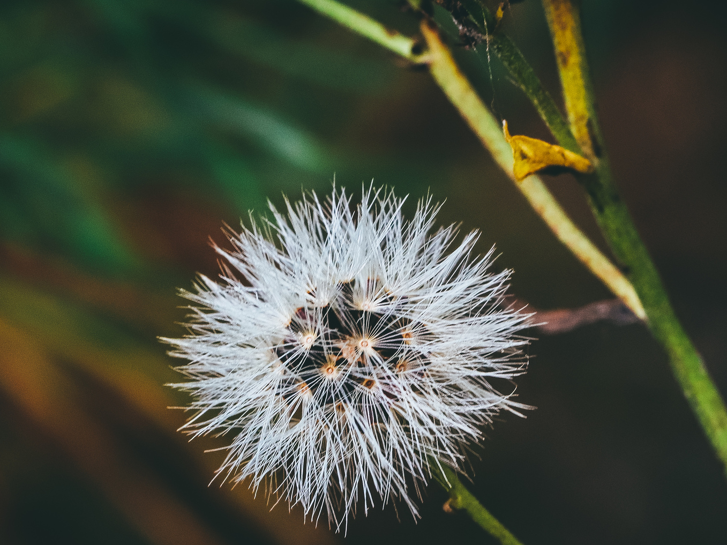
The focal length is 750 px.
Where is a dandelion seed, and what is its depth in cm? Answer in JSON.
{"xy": [349, 353], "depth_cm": 5.1}
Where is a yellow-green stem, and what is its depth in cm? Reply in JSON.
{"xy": [530, 183], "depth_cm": 5.1}
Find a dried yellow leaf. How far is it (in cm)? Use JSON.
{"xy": [541, 155], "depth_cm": 4.2}
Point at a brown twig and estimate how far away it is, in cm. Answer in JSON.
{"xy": [580, 315], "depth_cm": 5.1}
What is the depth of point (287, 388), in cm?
5.4
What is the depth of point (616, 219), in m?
0.047
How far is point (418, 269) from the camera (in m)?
0.054
